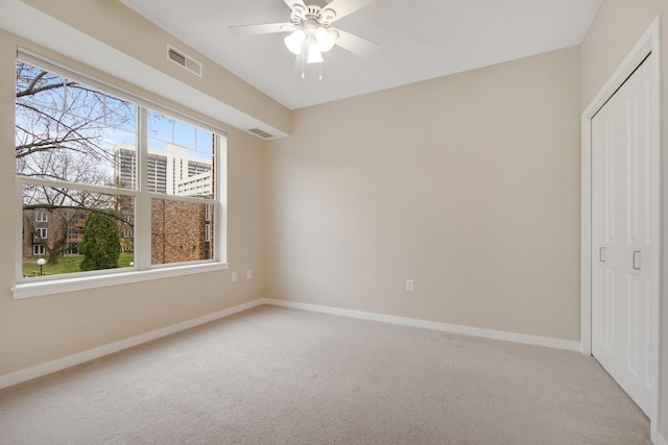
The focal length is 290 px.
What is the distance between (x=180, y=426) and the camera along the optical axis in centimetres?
164

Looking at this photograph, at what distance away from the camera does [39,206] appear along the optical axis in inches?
89.9

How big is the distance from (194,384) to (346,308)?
2064 mm

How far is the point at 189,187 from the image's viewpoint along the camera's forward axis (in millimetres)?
3473

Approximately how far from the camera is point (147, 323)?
9.36 ft

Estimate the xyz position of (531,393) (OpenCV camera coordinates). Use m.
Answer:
(1.36, 1.18, 1.99)

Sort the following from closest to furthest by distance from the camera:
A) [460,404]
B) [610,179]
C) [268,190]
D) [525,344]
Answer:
[460,404] → [610,179] → [525,344] → [268,190]

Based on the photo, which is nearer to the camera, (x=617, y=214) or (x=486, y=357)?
(x=617, y=214)

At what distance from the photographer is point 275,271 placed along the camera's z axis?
4.32 meters

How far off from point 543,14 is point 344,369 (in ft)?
10.7

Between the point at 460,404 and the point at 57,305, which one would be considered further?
the point at 57,305

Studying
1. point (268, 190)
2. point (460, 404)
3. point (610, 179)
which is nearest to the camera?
point (460, 404)

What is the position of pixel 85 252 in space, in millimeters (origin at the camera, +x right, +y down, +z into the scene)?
(-2203, 268, 2547)

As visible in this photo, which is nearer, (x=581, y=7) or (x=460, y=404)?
(x=460, y=404)

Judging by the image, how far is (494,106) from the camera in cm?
302

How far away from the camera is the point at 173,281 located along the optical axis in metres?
3.11

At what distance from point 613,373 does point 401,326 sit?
1.78m

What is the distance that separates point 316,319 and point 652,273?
2978mm

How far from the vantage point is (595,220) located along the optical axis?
8.09 ft

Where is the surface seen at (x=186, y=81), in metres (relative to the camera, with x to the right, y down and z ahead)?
(-1.40, -1.33, 2.72)

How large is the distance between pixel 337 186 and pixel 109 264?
103 inches

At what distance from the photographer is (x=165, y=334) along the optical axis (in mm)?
3004

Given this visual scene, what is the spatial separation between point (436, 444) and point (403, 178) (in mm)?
2597
